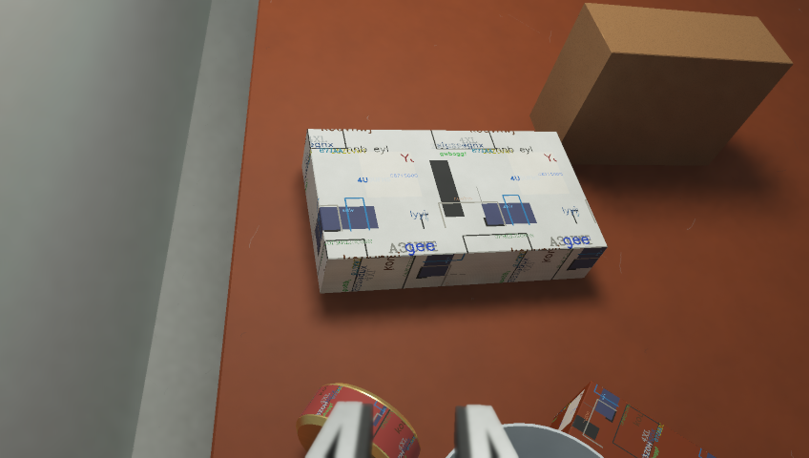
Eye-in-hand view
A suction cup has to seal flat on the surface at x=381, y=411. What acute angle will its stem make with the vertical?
About 7°
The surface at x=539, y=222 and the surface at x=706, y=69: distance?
About 238 mm
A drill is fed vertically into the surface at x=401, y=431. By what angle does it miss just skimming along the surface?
About 56°
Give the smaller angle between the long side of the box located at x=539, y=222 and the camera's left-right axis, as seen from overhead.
About 11°
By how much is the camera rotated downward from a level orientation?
About 51°
